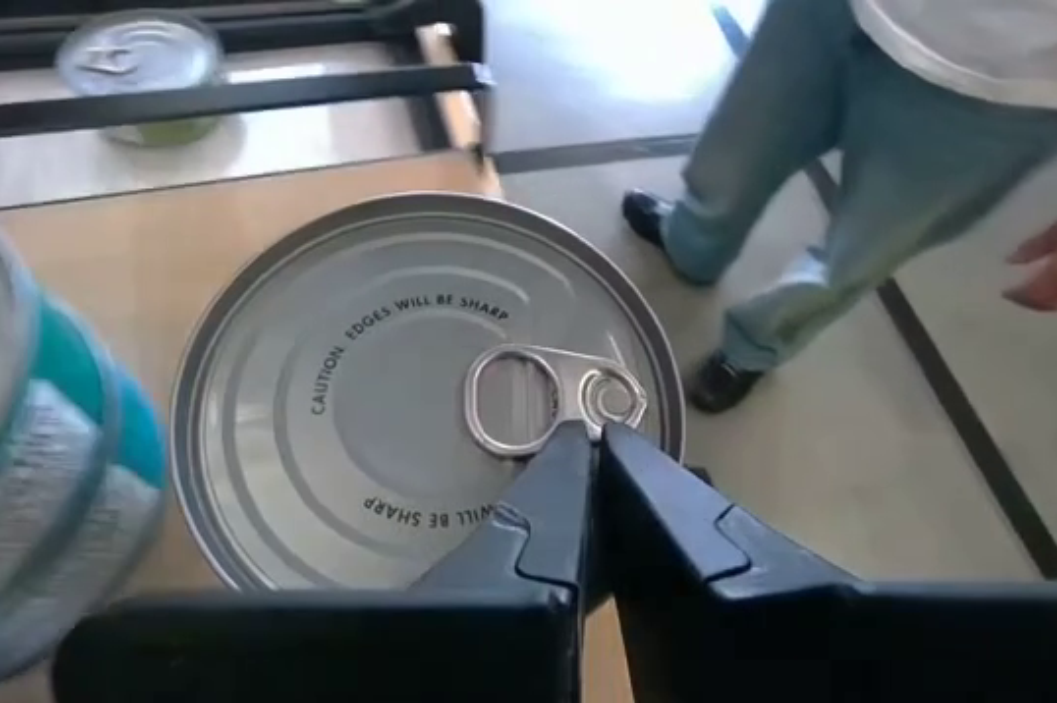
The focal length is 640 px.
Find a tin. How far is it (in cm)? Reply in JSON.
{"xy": [38, 425], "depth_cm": 10.0}
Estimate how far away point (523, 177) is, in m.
1.416
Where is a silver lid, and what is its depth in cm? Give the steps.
Pixel: (338, 480)
Endpoints: (177, 488), (624, 279)
Apparent span = sqrt((624 - 177)**2 + (488 - 279)**2) = 493 px
Actual span ~ 8.7 cm
Distance = focal length * actual span / apparent span = 640 * 8.7 / 493 = 11.3 cm
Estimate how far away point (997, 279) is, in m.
1.494
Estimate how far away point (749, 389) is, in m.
1.185
